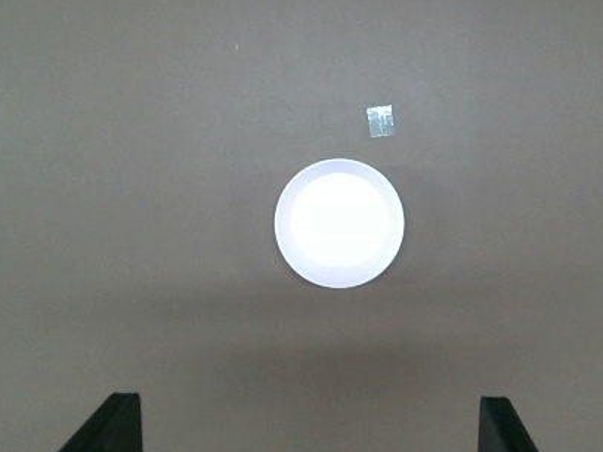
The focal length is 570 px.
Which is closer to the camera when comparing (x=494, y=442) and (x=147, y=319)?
(x=494, y=442)

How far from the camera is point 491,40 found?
0.543 m

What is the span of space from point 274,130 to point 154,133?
118 millimetres

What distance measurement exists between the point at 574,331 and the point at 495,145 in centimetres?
20.5

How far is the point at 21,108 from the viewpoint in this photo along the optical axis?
0.580 metres

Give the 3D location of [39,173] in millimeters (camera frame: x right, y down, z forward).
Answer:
(-258, -53, 585)

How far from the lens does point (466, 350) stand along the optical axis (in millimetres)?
575

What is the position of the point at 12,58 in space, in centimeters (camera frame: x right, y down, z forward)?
(-28.3, -16.5, 57.5)

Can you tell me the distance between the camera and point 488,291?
22.35 inches

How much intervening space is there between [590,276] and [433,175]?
19.0 cm

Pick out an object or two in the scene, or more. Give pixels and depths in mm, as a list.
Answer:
- pink bowl [340, 223]: 568 mm

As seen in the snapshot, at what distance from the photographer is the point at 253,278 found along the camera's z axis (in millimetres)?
582

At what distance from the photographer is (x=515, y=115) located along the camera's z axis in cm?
54.9

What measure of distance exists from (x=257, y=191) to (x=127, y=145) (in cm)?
13.6

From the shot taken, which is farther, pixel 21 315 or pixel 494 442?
pixel 21 315

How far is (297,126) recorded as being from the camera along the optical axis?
0.565 m

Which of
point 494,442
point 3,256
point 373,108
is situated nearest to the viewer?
point 494,442

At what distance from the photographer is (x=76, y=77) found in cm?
57.3
